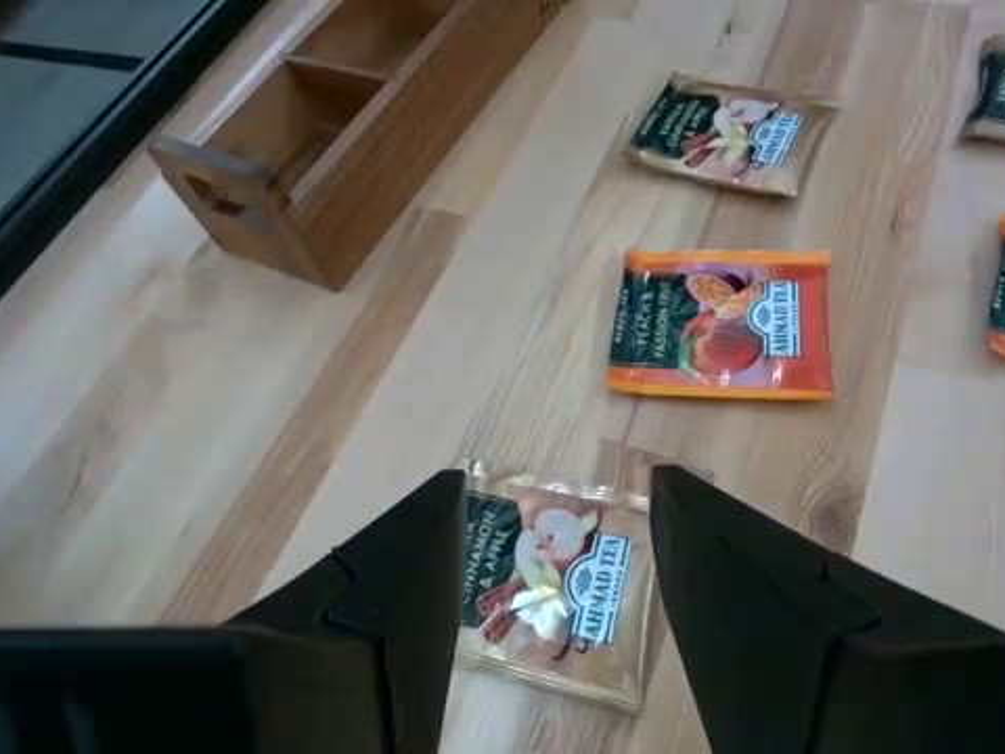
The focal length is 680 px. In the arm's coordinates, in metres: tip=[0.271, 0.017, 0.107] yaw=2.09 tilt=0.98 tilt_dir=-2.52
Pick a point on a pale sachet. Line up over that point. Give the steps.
Pale sachet: pixel (551, 591)
Where the gripper would land: (597, 664)
Offset right in the picture: about -0.012 m
Offset up in the picture: about 0.022 m
Picture right, in the arm's axes = (cos(yaw), sin(yaw)) = (cos(2.09), sin(2.09)) = (-0.496, 0.868)
Picture up, in the arm's axes = (-sin(yaw), cos(yaw)) = (-0.868, -0.496)
Move = offset right * picture right + offset up * picture up = -0.012 * (-0.496, 0.868) + 0.022 * (-0.868, -0.496) = (-0.013, -0.021) m
Target = tip + move = (0.271, 0.017) + (-0.013, -0.021) = (0.258, -0.004) m
Length of the move = sqrt((-0.013)^2 + (-0.021)^2) = 0.025 m
Lined up already (within 0.02 m)? 0.025 >= 0.02, so no
